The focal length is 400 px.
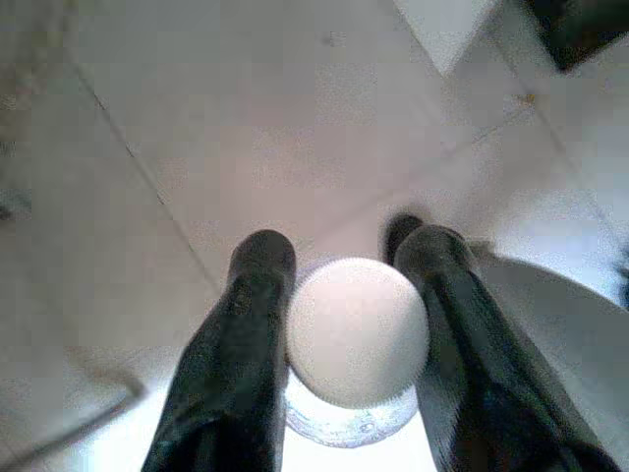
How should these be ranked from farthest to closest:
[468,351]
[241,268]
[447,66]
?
[447,66]
[241,268]
[468,351]

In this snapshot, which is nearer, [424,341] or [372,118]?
[424,341]

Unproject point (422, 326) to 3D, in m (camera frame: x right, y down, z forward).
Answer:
(0.020, 0.017, 0.075)

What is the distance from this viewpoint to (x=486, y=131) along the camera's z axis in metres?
0.60

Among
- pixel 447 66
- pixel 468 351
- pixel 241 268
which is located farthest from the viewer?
pixel 447 66

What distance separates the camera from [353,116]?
24.30 inches

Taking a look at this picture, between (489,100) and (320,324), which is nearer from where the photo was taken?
(320,324)

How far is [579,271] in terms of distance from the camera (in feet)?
1.99

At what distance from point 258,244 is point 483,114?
0.59m

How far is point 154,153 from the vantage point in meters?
0.67

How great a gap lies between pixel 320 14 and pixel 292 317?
633mm

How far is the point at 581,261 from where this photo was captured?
0.60 m

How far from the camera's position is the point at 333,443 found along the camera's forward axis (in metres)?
0.09

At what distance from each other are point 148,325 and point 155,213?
0.669 ft

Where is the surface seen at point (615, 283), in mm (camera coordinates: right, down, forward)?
(449, 75, 601)

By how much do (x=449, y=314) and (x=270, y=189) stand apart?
59.4 cm

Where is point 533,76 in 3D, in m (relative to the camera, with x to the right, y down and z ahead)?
(0.313, -0.229, 0.579)

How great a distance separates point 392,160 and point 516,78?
0.21 m

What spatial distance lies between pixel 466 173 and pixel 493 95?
11.8 centimetres

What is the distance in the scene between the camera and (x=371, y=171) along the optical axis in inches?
24.56

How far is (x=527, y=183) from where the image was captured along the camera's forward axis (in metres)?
0.60

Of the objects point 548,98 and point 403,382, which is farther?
point 548,98

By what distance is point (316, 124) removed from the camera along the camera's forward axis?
0.63 m
